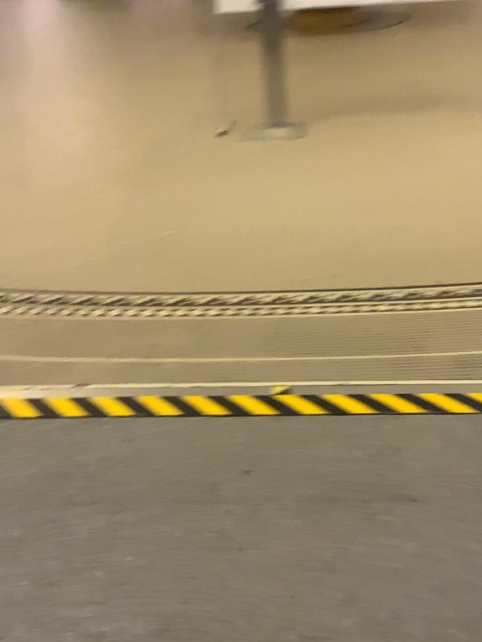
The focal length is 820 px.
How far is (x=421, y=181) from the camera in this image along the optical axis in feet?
13.6

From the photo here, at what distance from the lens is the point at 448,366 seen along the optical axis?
2528 millimetres

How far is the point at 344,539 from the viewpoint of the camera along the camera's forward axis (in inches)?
74.5

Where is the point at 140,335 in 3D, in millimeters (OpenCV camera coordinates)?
(-350, 50, 2873)

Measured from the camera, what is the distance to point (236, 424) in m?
2.35

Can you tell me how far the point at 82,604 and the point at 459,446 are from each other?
1023mm

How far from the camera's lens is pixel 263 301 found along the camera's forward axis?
3041 millimetres

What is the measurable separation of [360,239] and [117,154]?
2.01 m

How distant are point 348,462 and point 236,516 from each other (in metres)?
0.34

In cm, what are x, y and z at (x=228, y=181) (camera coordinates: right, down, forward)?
(-7, -75, 436)

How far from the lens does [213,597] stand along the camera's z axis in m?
1.78

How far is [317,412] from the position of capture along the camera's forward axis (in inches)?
93.0

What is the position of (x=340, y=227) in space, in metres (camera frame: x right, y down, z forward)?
(0.45, -0.42, 3.63)

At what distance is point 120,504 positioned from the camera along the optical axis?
2.08 meters

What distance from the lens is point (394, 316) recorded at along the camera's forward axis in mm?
2850
